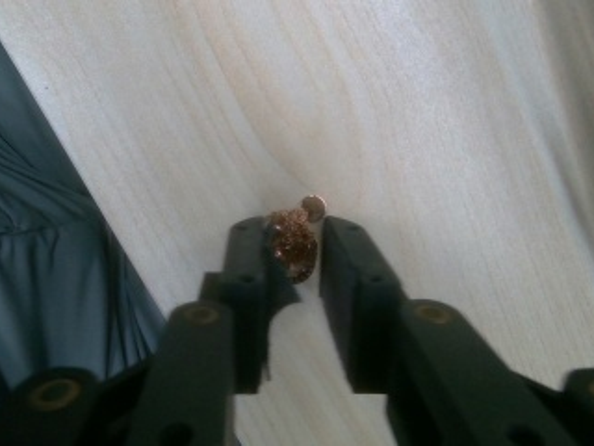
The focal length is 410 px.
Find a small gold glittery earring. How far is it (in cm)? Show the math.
Position in the image: (292, 240)
Opposite edges: (272, 233), (316, 241)
Span in the image = sqrt((316 - 272)**2 + (241 - 233)**2) = 45 px
Actual span ~ 1.0 cm
Distance from the camera = focal length * actual span / span in the image = 410 * 1.0 / 45 = 9.1 cm
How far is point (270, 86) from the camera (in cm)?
10.4
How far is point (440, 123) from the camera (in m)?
0.102
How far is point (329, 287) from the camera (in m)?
0.088
